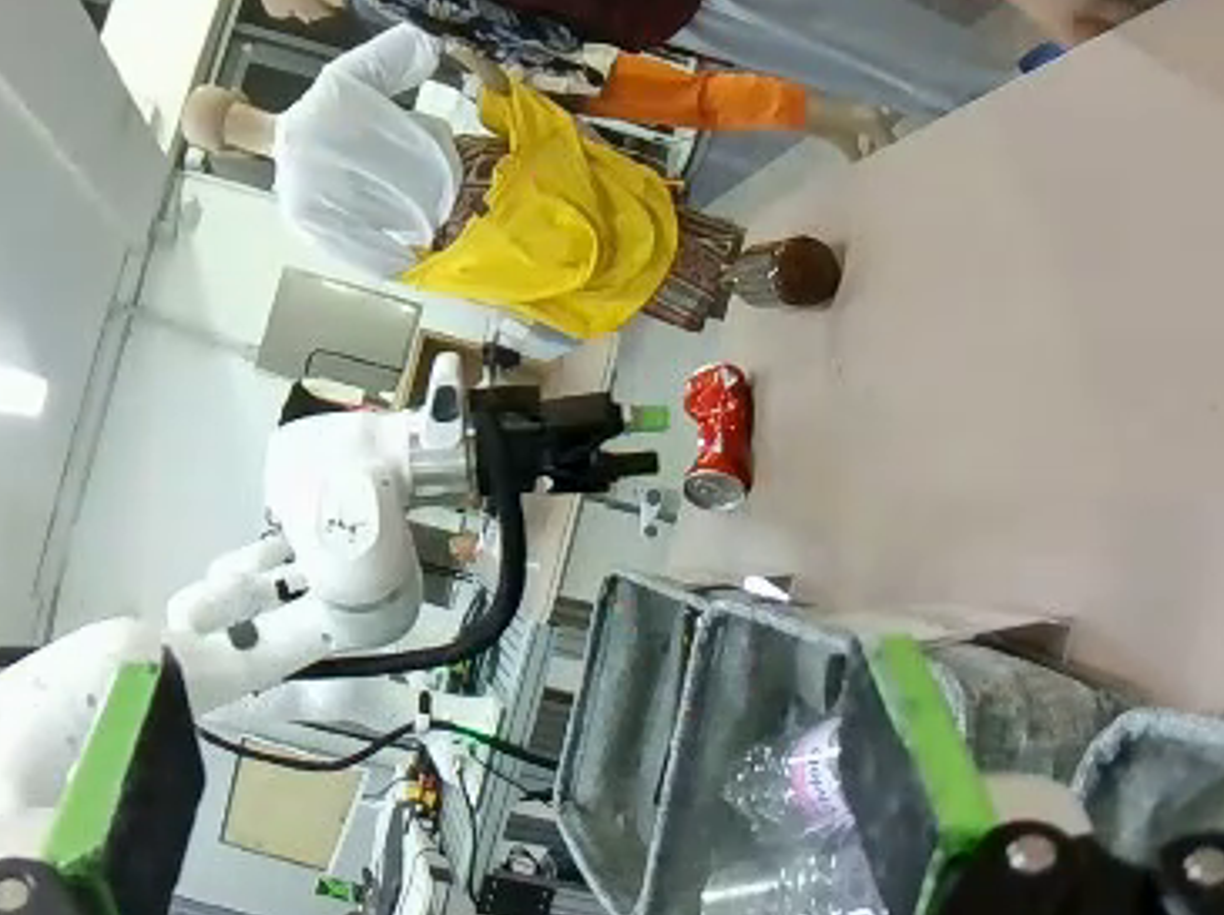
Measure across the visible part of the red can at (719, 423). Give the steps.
Actual size: about 12.5 cm
Opposite edges: (719, 363), (719, 507)
Size in the image = 507 - 363 = 144 px
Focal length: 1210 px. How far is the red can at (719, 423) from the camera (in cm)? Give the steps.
Depth = focal length * actual size / size in the image = 1210 * 12.5 / 144 = 105.0 cm
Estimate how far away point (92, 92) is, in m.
4.471
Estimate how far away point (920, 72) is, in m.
2.248
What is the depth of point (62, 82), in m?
4.119
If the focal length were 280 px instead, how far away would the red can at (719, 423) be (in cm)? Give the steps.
Depth = focal length * actual size / size in the image = 280 * 12.5 / 144 = 24.3 cm
